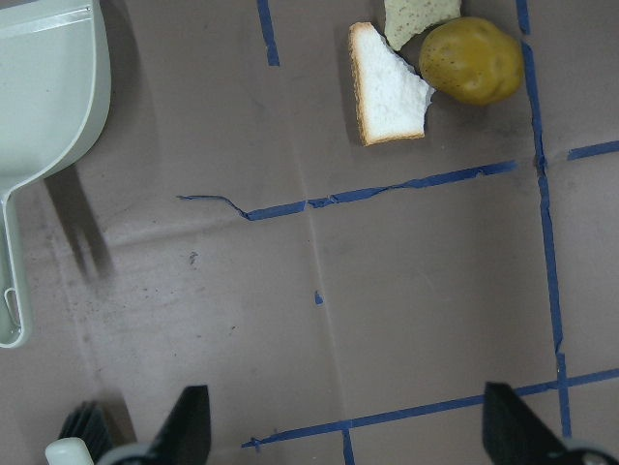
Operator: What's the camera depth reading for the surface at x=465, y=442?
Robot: Approximately 0.486 m.
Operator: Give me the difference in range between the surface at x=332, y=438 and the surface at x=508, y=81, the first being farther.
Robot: Approximately 0.101 m.
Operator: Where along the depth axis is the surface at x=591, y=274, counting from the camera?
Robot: Approximately 0.458 m.
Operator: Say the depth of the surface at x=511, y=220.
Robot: Approximately 0.449 m.
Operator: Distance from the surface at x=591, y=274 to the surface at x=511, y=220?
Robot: Approximately 0.103 m.
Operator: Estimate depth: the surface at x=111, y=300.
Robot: Approximately 0.457 m.
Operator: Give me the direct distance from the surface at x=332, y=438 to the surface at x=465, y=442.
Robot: Approximately 0.145 m.
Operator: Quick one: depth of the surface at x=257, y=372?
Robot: Approximately 0.471 m.
